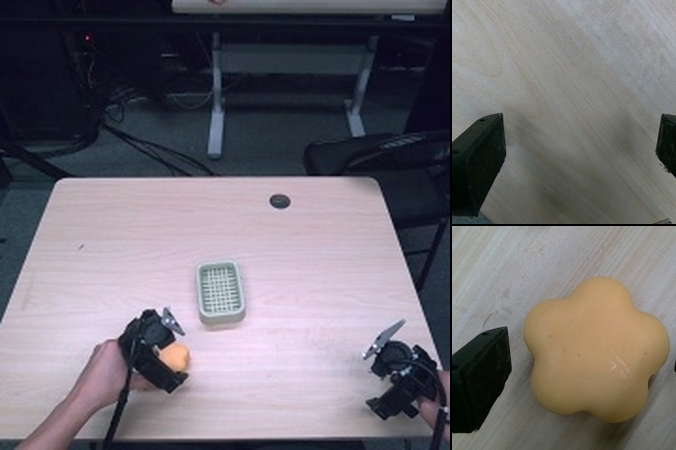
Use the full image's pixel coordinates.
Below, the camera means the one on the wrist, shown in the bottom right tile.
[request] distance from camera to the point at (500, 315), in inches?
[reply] 4.8 in
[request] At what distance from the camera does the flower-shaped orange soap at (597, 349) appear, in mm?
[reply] 76 mm
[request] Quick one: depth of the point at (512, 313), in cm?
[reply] 12.0 cm
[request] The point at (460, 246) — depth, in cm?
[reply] 12.4 cm
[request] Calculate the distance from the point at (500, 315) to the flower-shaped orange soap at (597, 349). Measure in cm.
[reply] 6.9 cm
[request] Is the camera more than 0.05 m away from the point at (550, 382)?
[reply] yes
